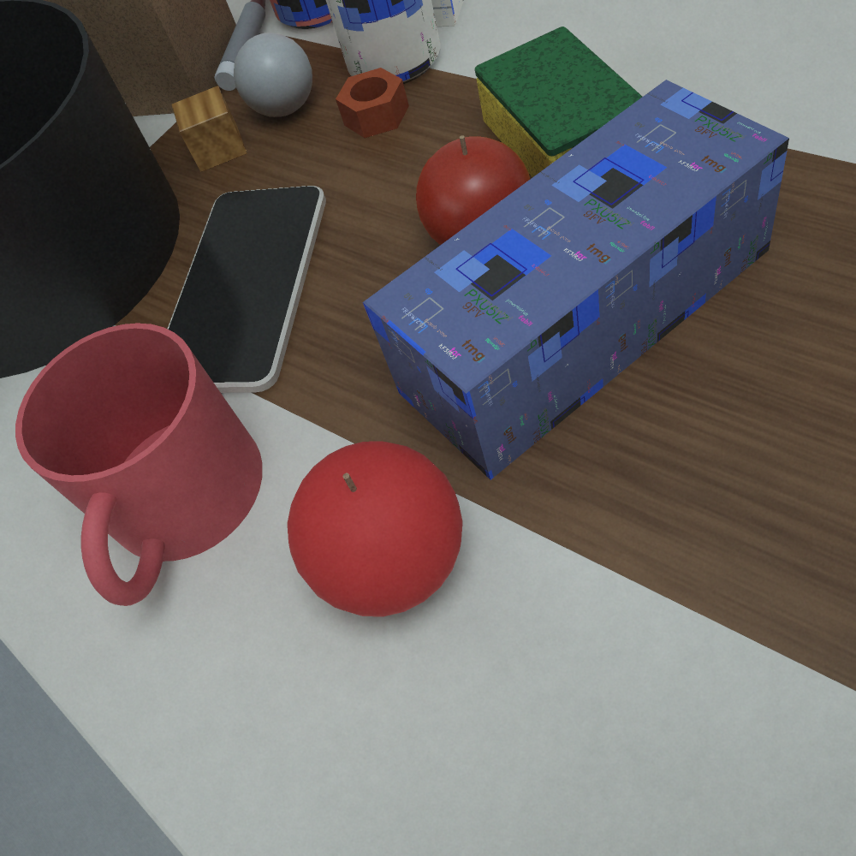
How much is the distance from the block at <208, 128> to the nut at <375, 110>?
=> 10.8 centimeters
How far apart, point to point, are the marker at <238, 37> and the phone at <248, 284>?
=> 24.4 centimeters
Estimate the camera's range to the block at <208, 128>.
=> 53.5 centimeters
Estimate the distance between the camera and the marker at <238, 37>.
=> 60.9 centimeters
